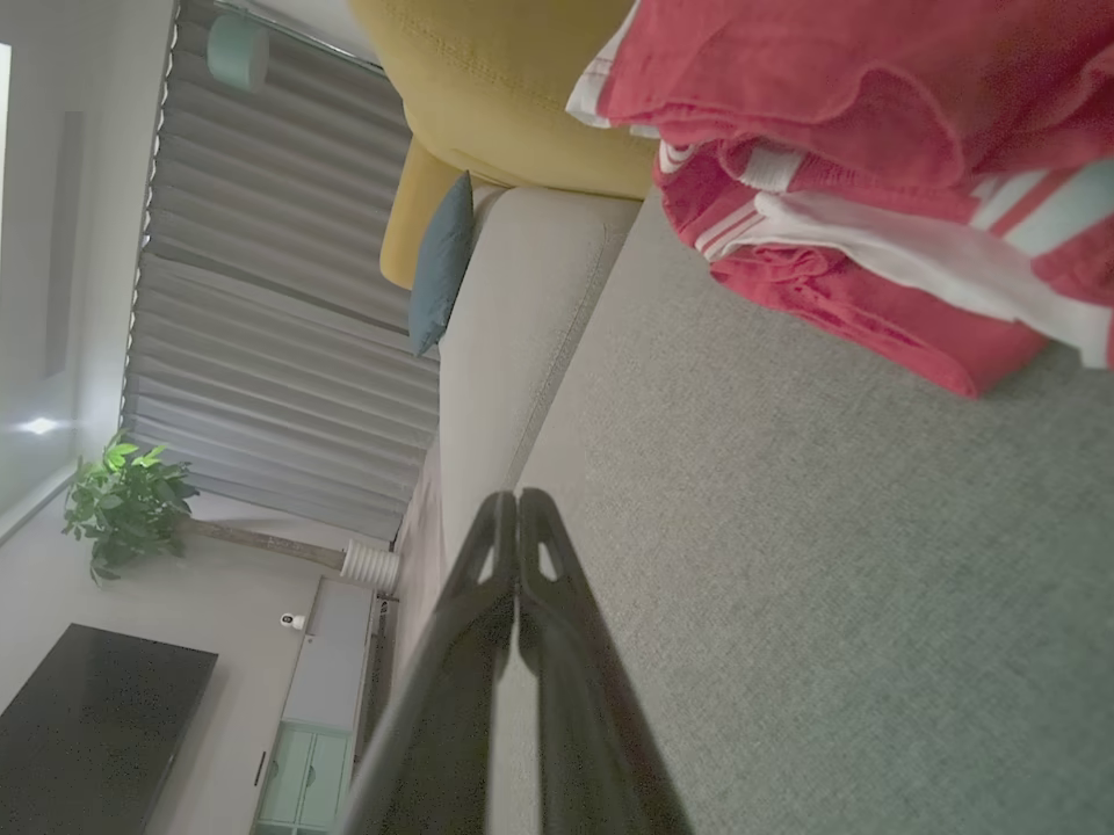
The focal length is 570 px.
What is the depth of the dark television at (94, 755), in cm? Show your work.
Real size ≈ 72.3 cm
Endpoints: (2, 715), (161, 784)
Size in the image = √((161 − 2)² + (784 − 715)²) = 173 px
Depth = focal length × real size / size in the image = 570 × 72.3 / 173 = 238.2 cm
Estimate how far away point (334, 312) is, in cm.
371.9
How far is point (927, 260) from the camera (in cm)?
14.2
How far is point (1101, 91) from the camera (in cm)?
8.8
